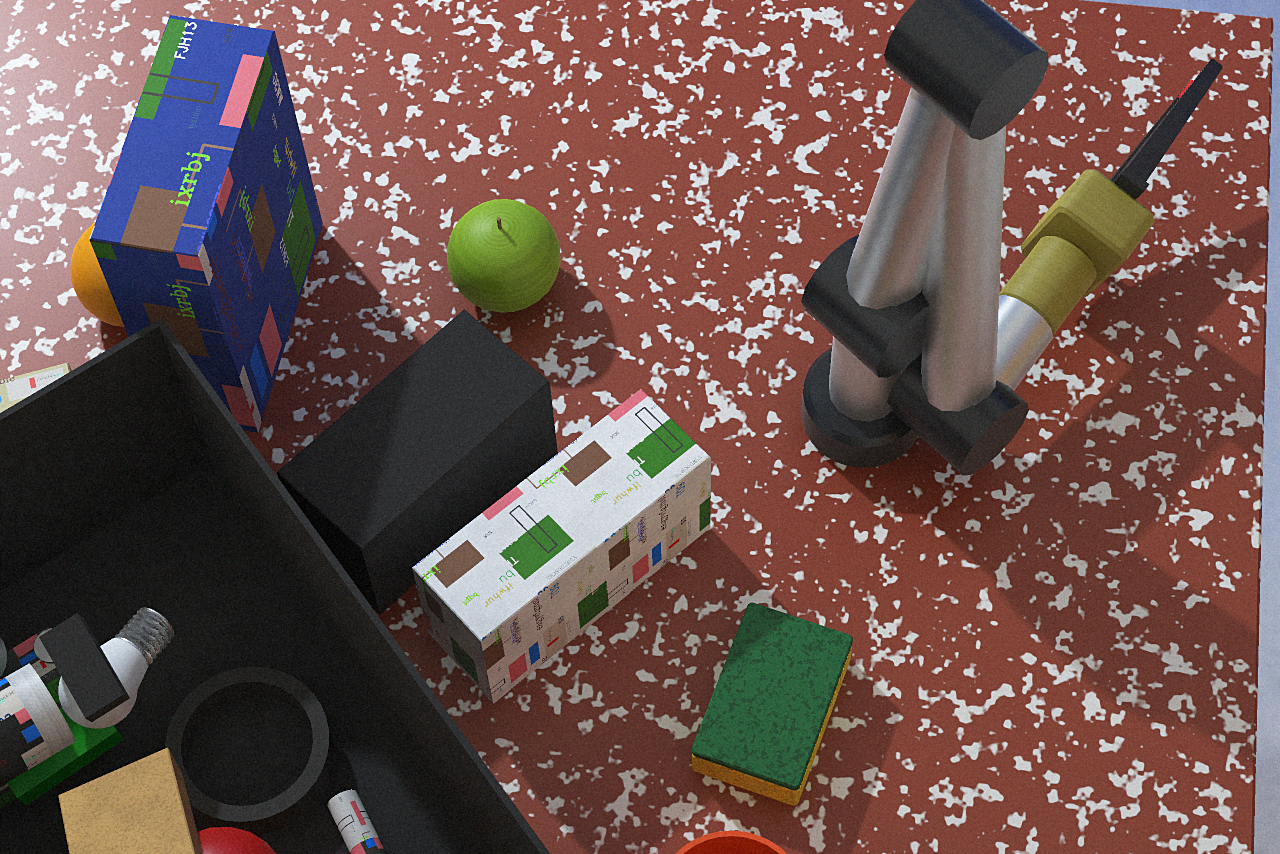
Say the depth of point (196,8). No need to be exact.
1.7 metres
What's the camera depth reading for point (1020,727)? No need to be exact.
1.5 metres
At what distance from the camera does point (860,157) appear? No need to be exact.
1.7 metres
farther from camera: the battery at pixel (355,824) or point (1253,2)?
point (1253,2)
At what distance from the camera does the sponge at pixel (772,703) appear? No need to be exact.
1.4 metres
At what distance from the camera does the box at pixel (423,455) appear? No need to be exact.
1.5 metres
